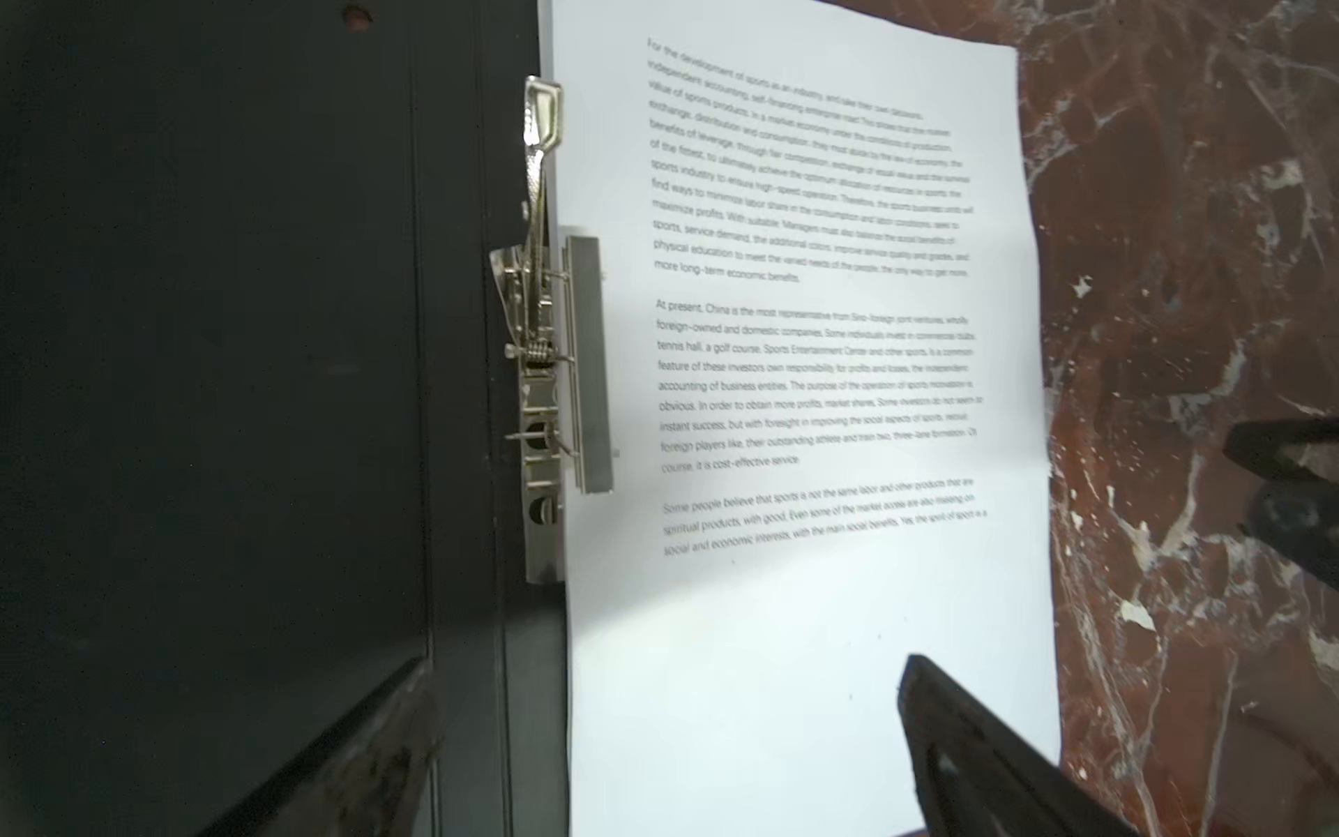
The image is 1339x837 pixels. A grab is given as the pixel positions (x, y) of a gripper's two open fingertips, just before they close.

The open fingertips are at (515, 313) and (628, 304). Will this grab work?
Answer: Yes

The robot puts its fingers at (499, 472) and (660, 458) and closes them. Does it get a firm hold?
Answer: Yes

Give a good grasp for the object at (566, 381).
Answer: [[515, 359], [633, 354]]

